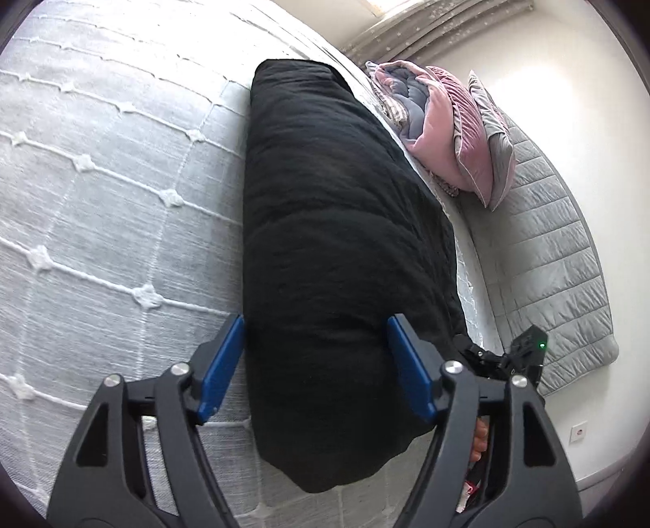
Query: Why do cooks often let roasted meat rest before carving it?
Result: Resting helps the meat hold on to its juices when it is cut.
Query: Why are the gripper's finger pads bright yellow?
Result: The pads on the gripper's fingers are actually blue, not yellow.
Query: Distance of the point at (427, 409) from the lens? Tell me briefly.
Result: About 2.5 inches.
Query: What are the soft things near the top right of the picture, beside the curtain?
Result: They are pink and grey pillows or cushions piled together.
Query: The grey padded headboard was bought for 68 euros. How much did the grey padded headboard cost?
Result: 68 euros
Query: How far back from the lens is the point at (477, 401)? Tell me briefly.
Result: Somewhere near 2.1 inches.
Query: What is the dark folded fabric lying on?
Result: It is lying on a pale grey bedspread with a raised grid pattern.
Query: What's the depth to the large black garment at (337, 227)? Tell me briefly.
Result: Roughly 5.0 inches.
